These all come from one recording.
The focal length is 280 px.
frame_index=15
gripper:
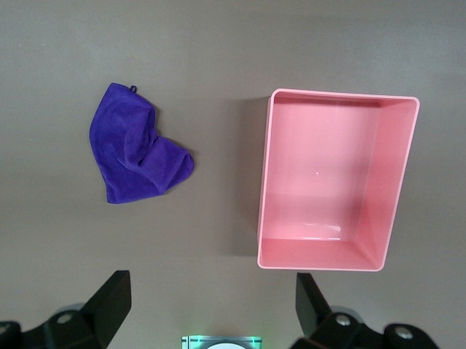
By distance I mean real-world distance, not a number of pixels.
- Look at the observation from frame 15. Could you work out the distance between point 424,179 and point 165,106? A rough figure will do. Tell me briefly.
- Roughly 56 cm.
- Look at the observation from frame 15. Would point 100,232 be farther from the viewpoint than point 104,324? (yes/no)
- yes
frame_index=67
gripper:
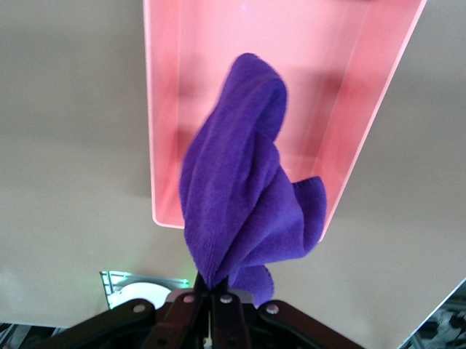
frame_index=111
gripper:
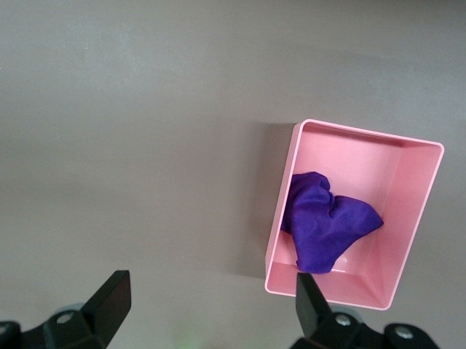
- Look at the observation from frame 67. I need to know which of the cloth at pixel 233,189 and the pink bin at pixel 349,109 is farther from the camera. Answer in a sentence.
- That would be the pink bin.
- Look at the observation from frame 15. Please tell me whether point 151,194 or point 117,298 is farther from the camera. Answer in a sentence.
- Point 151,194 is further.
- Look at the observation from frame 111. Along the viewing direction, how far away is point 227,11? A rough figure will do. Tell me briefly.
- Somewhere near 51 cm.
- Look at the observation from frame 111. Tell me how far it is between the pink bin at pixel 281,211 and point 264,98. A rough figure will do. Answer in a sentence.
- I'd say 22 cm.
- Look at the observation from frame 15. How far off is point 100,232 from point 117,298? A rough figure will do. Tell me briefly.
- approx 53 cm
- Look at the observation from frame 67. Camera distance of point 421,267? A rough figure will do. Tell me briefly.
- 58 cm from the camera.
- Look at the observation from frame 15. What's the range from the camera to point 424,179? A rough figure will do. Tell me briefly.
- About 59 cm.
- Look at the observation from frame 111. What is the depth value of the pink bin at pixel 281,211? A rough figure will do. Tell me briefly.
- 50 cm.
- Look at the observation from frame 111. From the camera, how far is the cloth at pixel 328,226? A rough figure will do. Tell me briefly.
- Depth: 55 cm.
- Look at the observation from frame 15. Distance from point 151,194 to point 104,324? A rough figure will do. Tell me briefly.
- Best guess: 47 cm.
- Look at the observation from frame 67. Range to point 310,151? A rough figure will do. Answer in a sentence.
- That's 44 cm.
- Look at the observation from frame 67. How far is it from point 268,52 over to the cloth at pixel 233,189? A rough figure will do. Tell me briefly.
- roughly 28 cm
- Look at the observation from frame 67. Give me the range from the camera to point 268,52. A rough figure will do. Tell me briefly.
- About 36 cm.
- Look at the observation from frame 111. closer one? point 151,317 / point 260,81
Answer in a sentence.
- Point 260,81 is nearer.
